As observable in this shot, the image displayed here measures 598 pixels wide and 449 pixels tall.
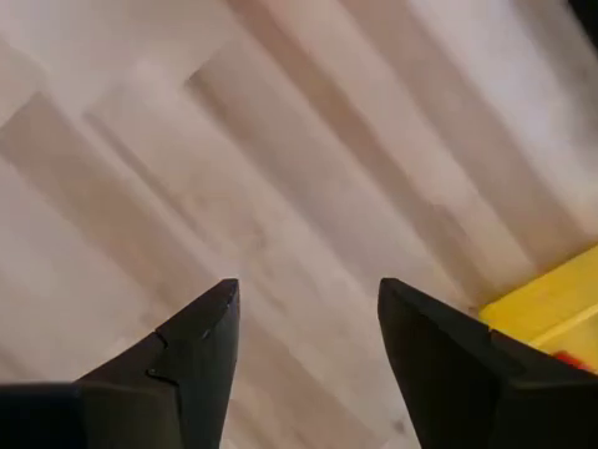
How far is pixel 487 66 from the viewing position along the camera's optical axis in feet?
0.74

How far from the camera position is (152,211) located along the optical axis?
21.2 centimetres

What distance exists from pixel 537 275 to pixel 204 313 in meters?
0.24

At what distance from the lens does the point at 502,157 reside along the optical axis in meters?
0.24

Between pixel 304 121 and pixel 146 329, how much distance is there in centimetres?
14.5

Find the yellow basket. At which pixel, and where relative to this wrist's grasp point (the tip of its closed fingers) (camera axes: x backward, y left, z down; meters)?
[593, 311], offset (-0.093, -0.138, 0.023)

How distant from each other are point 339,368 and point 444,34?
199mm

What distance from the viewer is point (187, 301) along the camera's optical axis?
0.738ft

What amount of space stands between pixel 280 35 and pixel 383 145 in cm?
7.9

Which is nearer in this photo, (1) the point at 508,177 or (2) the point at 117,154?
(2) the point at 117,154

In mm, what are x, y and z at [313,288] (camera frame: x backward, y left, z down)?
(-235, -8, 37)

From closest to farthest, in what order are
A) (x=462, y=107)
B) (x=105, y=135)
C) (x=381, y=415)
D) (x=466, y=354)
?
(x=466, y=354), (x=105, y=135), (x=462, y=107), (x=381, y=415)

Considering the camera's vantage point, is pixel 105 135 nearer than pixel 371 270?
Yes

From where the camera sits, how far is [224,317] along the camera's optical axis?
0.275ft

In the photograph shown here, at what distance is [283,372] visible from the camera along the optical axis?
0.798ft

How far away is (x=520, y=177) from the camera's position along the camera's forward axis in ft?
0.79

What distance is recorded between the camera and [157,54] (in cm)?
19.8

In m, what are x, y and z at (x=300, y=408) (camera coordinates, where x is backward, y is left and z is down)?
(-0.250, -0.001, 0.114)
